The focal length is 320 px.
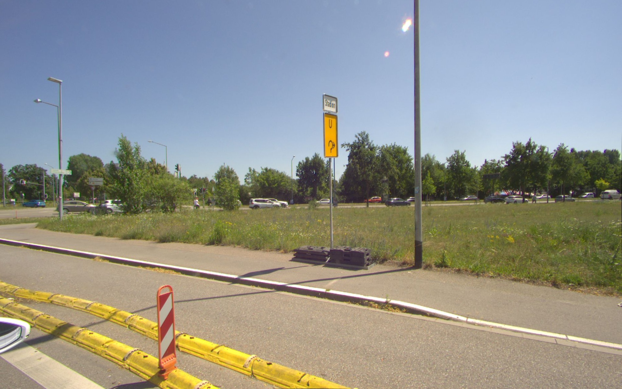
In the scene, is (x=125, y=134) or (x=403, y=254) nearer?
(x=403, y=254)

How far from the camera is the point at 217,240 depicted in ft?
32.6

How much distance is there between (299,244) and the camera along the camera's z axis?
846 centimetres

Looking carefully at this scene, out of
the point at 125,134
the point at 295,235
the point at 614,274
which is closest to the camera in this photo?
the point at 614,274

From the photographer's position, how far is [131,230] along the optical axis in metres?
11.8

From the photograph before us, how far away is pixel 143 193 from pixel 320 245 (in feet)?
68.8

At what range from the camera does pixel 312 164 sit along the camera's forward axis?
68.0 metres

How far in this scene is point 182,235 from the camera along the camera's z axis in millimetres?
11042

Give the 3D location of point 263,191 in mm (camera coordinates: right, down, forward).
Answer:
(-11237, -2087, 75317)

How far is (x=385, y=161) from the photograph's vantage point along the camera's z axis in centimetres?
4514

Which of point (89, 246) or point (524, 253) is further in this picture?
point (89, 246)

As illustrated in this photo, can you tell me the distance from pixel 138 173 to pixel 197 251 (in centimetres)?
1926

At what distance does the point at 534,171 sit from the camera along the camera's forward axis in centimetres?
5211

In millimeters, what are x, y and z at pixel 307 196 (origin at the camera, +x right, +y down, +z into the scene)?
(-992, -915, 75972)

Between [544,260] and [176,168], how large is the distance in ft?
145

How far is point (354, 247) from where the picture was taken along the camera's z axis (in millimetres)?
7403

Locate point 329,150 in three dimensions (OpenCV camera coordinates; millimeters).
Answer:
(388, -1046, 6891)

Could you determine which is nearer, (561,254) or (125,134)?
(561,254)

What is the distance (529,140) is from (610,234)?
2124 inches

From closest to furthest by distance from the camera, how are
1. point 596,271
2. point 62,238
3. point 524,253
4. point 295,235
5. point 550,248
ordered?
point 596,271
point 524,253
point 550,248
point 295,235
point 62,238

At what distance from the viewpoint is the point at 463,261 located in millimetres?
6662

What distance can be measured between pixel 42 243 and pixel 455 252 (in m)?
13.1

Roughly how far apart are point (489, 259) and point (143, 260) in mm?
8013
